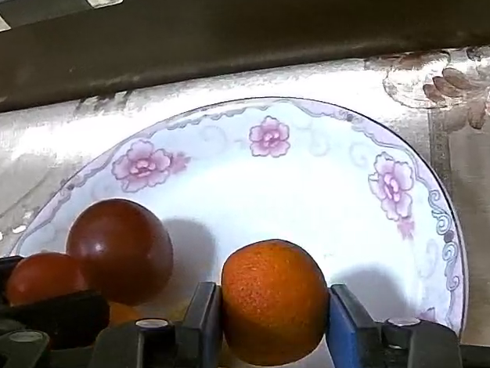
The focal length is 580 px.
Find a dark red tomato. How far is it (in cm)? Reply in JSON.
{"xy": [121, 246], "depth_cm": 19.5}
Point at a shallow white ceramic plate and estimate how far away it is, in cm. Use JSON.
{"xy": [326, 178], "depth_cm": 21.7}
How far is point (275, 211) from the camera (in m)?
0.222
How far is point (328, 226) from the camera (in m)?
0.209
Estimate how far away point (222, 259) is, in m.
0.217
